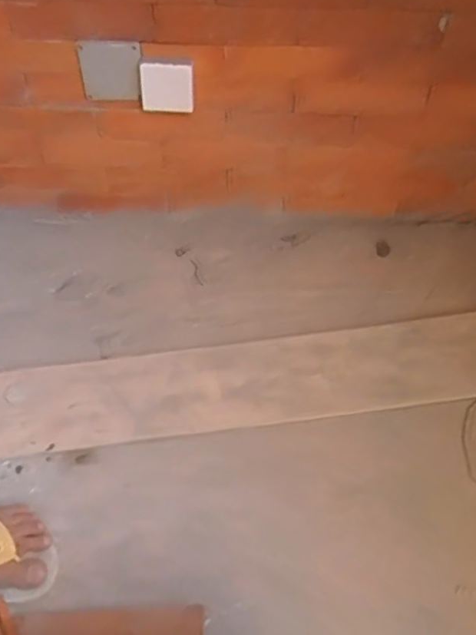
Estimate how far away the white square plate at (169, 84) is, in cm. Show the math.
Endpoints: (139, 87), (193, 87)
True size ≈ 9.1 cm
Size in pixels = 193 - 139 = 54 px
Focal length ≈ 600 px
Depth = focal length * true size / size in pixels = 600 * 9.1 / 54 = 101.1 cm
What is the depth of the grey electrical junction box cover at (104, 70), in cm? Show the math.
Endpoints: (77, 59), (141, 59)
True size ≈ 10.7 cm
Size in pixels = 141 - 77 = 64 px
Depth = focal length * true size / size in pixels = 600 * 10.7 / 64 = 100.3 cm
